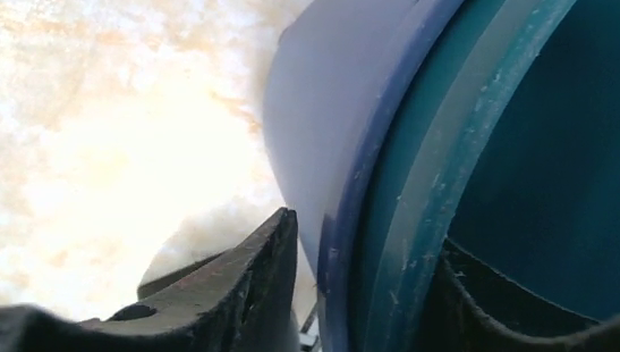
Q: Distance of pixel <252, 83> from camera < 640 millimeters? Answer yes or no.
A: Yes
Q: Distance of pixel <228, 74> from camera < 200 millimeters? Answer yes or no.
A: No
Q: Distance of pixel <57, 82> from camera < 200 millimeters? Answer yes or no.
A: No
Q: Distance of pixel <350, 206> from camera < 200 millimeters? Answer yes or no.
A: Yes
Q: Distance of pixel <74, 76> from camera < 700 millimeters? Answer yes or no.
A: Yes
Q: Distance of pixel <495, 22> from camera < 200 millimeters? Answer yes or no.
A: Yes
